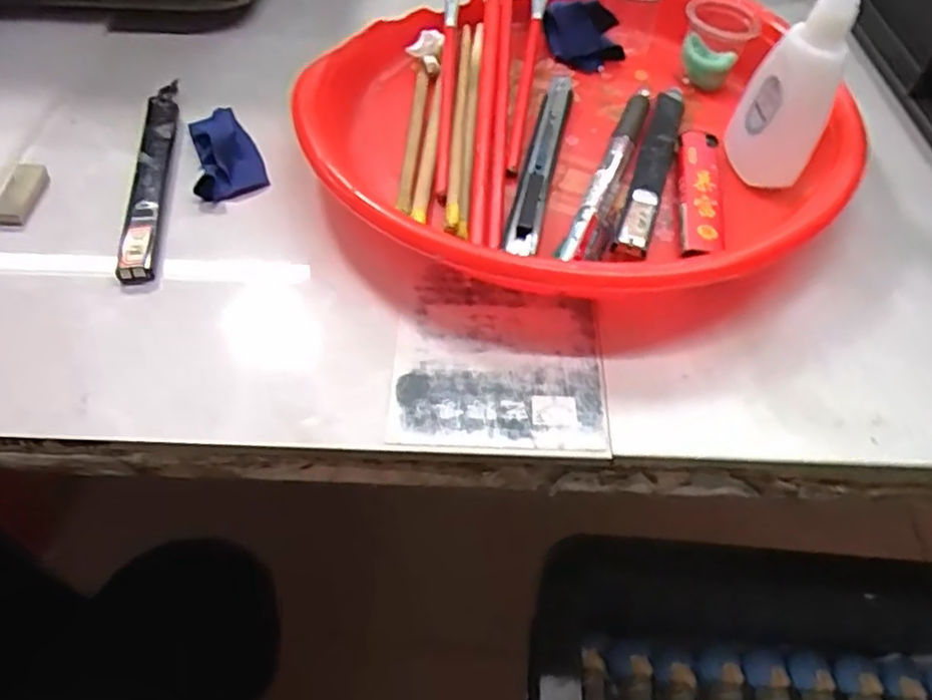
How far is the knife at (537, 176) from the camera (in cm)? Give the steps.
Opposite edges: (559, 75), (517, 254)
Actual span across the view ≈ 8.7 cm
Span in the image = √((559 - 517)² + (254 - 75)²) = 184 px
Focal length ≈ 700 px
Depth = focal length · actual span / span in the image = 700 · 8.7 / 184 = 33.1 cm
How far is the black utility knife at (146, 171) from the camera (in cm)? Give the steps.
Opposite edges: (163, 86), (133, 285)
Actual span across the view ≈ 9.4 cm
Span in the image = √((163 - 133)² + (285 - 86)²) = 201 px
Depth = focal length · actual span / span in the image = 700 · 9.4 / 201 = 32.7 cm
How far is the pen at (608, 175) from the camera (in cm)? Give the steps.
Opposite edges: (648, 90), (566, 261)
Actual span across the view ≈ 8.7 cm
Span in the image = √((648 - 566)² + (261 - 90)²) = 190 px
Depth = focal length · actual span / span in the image = 700 · 8.7 / 190 = 32.1 cm
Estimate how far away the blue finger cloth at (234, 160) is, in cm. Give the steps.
Opposite edges: (216, 108), (245, 195)
Actual span across the view ≈ 4.4 cm
Span in the image = √((245 - 216)² + (195 - 108)²) = 92 px
Depth = focal length · actual span / span in the image = 700 · 4.4 / 92 = 33.5 cm
